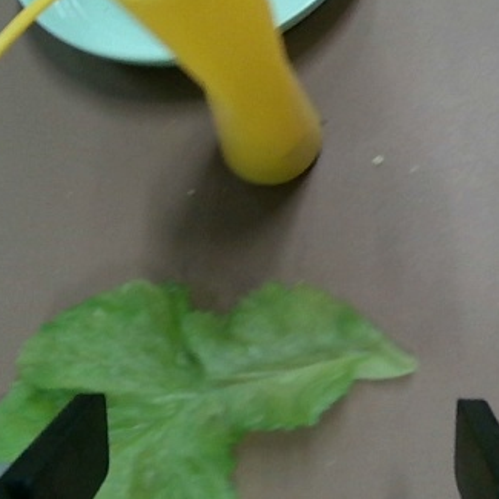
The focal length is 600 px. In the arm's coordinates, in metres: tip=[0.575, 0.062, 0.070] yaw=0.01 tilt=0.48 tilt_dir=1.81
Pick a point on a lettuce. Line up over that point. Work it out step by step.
Lettuce: pixel (177, 390)
Where the gripper would land: (317, 411)
Offset right in the picture ≈ -0.055 m
Offset up in the picture ≈ 0.009 m
Picture right, in the arm's axes = (cos(yaw), sin(yaw)) = (cos(0.01), sin(0.01)) = (1.000, 0.010)
Picture up, in the arm's axes = (-sin(yaw), cos(yaw)) = (-0.010, 1.000)
Move = offset right · picture right + offset up · picture up = -0.055 · (1.000, 0.010) + 0.009 · (-0.010, 1.000) = (-0.055, 0.008) m
Goal = tip + move = (0.575, 0.062) + (-0.055, 0.008) = (0.520, 0.070) m
Length of the move = √((-0.055)² + 0.008²) = 0.056 m
Lined up already (within 0.02 m)? 0.056 ≥ 0.02, so no
